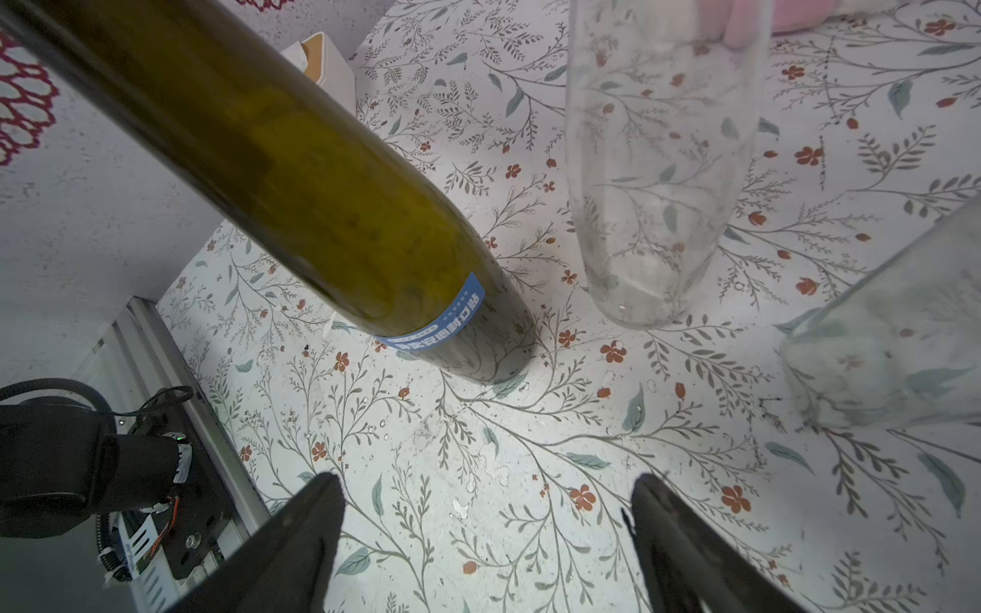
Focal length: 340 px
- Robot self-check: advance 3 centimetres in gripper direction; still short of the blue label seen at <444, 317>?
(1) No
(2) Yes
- 2
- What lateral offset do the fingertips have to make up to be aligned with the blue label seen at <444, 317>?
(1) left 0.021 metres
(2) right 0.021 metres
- 1
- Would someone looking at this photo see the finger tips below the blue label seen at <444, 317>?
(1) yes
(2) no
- 1
